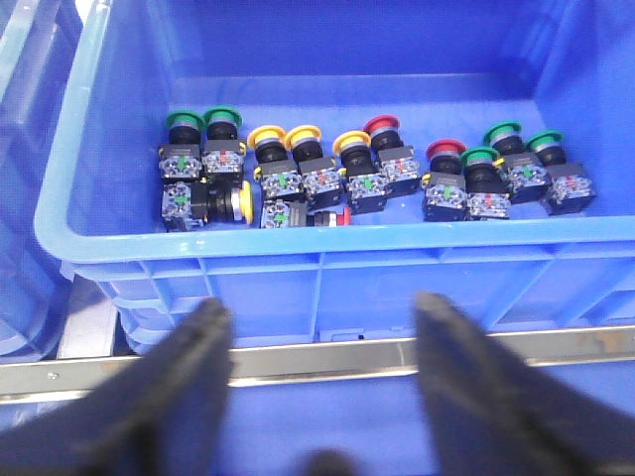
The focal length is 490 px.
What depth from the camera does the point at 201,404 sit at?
0.315 feet

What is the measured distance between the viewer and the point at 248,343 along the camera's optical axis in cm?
37.0

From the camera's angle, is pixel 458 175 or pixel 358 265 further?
pixel 458 175

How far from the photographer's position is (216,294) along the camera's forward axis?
0.292 metres

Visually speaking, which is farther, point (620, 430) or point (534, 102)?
point (534, 102)

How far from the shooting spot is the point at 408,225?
0.260 meters

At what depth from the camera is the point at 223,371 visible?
10.7 cm

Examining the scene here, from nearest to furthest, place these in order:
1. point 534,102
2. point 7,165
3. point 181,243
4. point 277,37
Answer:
point 181,243
point 7,165
point 277,37
point 534,102

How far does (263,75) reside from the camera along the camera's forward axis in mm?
543

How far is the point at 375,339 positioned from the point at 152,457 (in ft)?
1.031

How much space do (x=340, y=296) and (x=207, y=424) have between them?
21.9 cm

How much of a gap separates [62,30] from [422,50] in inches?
13.74

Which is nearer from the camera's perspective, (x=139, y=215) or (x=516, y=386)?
(x=516, y=386)

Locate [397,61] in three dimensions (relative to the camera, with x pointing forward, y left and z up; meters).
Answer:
(0.543, -0.088, 0.171)

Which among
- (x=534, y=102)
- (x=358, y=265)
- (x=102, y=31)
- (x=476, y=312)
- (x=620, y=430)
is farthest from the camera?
(x=534, y=102)

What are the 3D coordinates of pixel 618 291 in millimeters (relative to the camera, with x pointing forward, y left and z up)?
(341, -209, -52)

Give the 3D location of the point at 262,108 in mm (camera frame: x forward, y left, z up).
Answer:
(521, 60, 115)

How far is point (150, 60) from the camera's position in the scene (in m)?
0.439

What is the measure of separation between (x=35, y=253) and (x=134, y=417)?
32.3 cm

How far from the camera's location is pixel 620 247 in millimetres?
278

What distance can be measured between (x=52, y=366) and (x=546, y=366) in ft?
1.191

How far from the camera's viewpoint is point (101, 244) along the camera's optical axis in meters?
0.242

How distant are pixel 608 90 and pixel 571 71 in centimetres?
6.2
